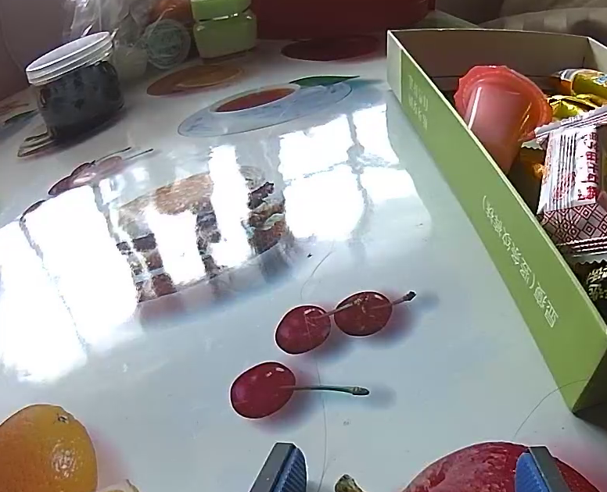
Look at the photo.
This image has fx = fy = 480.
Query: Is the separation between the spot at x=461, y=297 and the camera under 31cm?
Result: Yes.
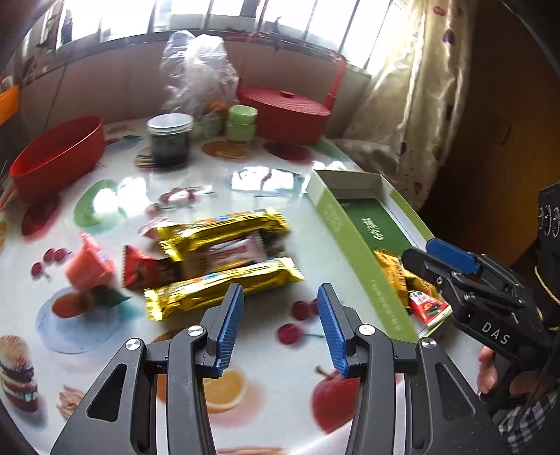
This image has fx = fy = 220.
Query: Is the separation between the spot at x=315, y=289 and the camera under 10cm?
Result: No.
